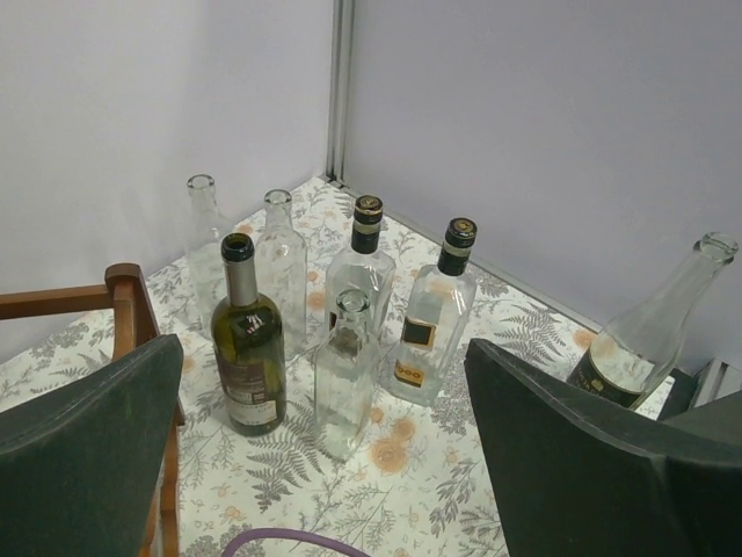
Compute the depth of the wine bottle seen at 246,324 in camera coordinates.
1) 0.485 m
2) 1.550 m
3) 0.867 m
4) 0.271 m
1
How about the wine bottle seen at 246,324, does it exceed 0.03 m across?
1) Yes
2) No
1
